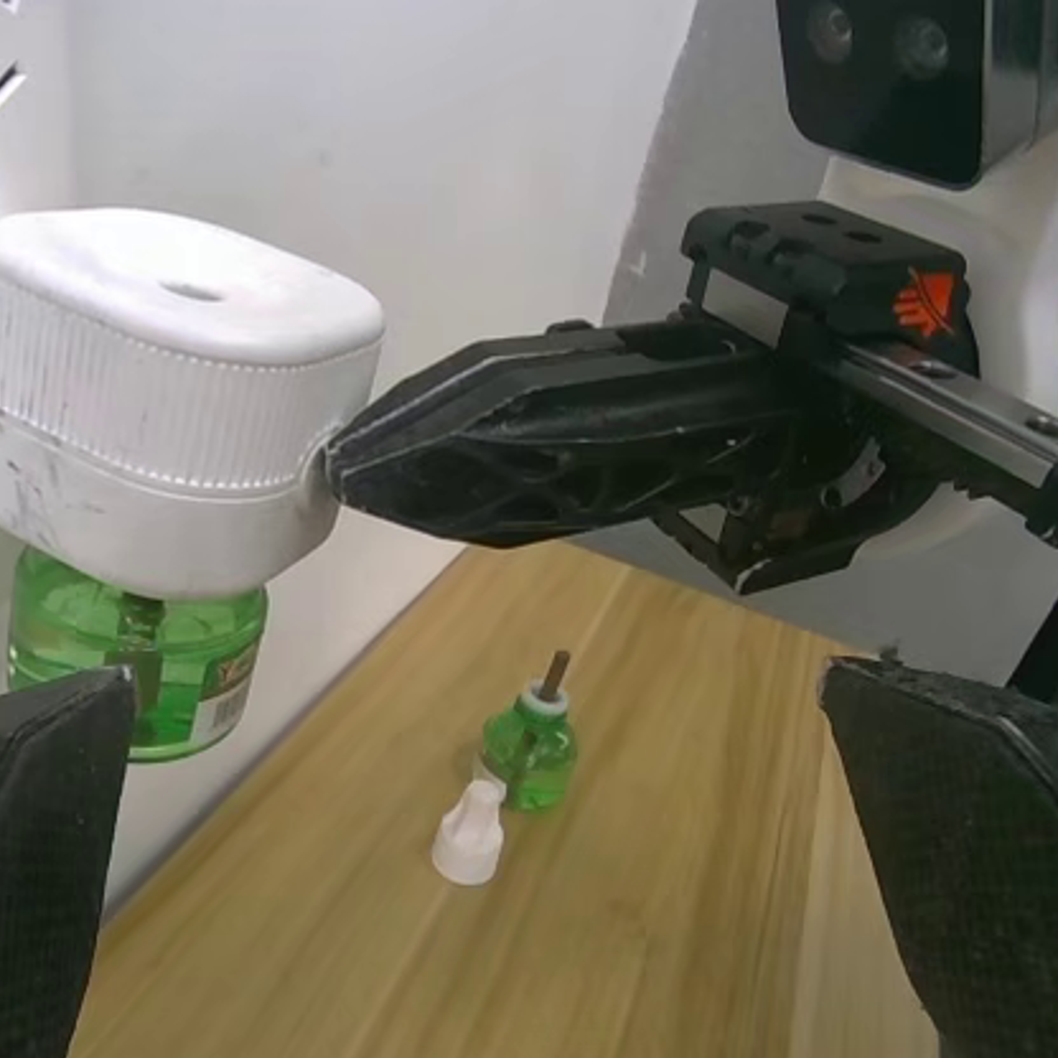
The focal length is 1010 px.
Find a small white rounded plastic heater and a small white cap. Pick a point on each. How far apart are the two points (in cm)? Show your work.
Small white rounded plastic heater: at (161, 382), depth ~ 12.2 cm
Small white cap: at (471, 830), depth ~ 38.9 cm
Offset in the image plane ~ 12.9 cm
Depth offset = 38.9 - 12.2 = 26.7 cm
Total distance = sqrt(offset in the image plane**2 + depth offset**2) = sqrt(12.9**2 + 26.7**2) = 29.7 cm
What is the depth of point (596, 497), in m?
0.150
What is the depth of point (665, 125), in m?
0.672
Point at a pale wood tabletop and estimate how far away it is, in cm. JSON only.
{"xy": [657, 1021], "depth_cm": 35.9}
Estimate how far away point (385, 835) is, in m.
0.415
